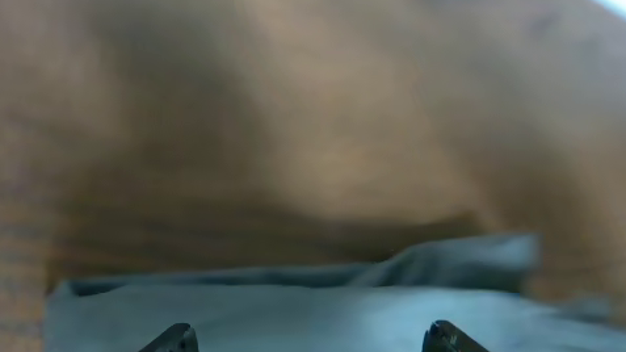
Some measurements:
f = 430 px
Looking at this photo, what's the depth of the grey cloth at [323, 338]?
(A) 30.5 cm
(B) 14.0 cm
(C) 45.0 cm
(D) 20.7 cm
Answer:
D
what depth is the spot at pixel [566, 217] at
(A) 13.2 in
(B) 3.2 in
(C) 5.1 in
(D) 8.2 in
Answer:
A
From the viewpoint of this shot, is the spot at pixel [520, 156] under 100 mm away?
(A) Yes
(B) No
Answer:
B
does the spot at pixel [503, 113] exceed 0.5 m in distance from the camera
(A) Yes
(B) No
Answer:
B
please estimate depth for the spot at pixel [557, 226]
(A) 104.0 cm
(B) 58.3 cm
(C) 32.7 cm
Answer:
C
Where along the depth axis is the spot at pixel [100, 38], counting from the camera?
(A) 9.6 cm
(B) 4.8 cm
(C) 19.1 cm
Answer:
C
